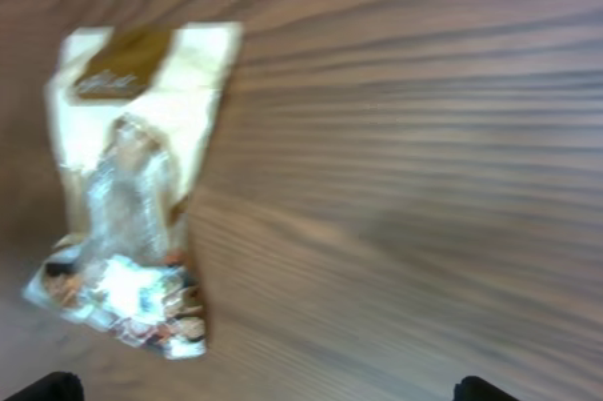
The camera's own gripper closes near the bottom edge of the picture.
The lateral and vertical move bringing the gripper in line with the tan packet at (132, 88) is 8.6 centimeters left and 4.4 centimeters up.
The axial distance from the jaws to the tan packet is 20.9 centimeters.
